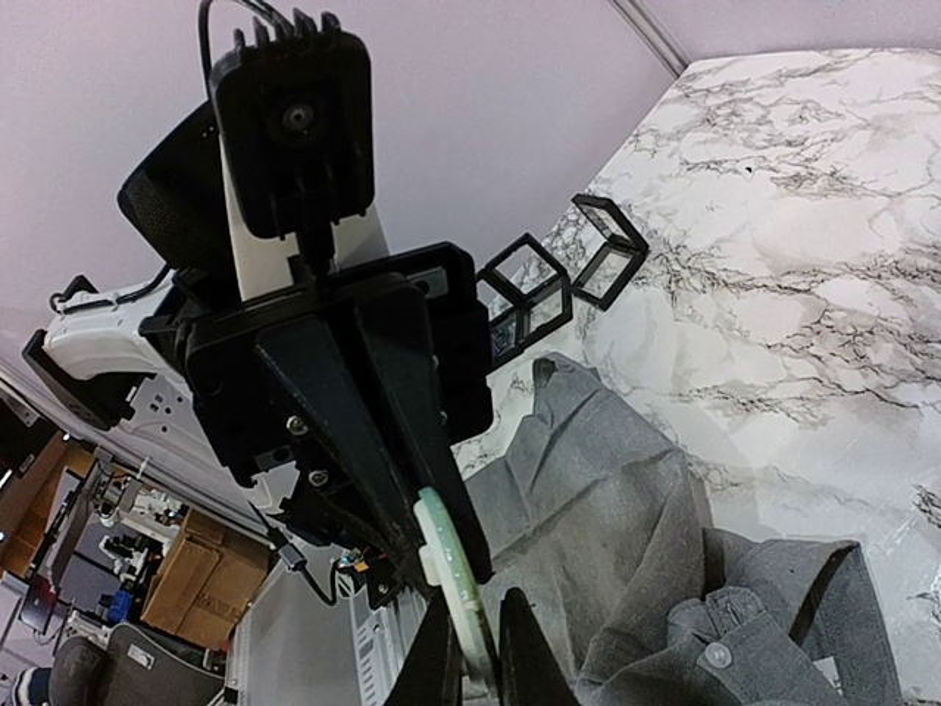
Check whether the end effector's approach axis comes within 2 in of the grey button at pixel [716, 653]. no
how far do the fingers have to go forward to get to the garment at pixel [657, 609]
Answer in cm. 7.7 cm or so.
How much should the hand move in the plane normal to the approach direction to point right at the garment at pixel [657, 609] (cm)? You'd move 8.9 cm right and 11.6 cm down.
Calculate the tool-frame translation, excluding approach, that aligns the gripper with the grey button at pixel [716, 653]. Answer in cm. Move 9.1 cm right and 7.9 cm down.
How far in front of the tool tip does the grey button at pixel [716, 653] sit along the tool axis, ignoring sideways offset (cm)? That'd be 2.6 cm.
